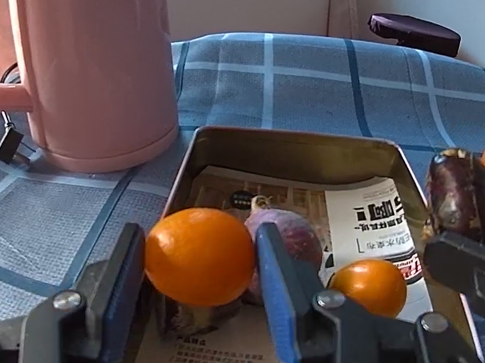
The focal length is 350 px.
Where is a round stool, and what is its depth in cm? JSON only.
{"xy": [410, 30], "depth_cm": 167.2}
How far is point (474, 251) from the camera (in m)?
0.077
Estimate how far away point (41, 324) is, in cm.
6.7
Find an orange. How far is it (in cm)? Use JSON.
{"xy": [198, 249], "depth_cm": 11.0}
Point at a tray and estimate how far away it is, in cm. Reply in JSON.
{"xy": [297, 156], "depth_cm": 25.1}
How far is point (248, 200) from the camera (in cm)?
24.8
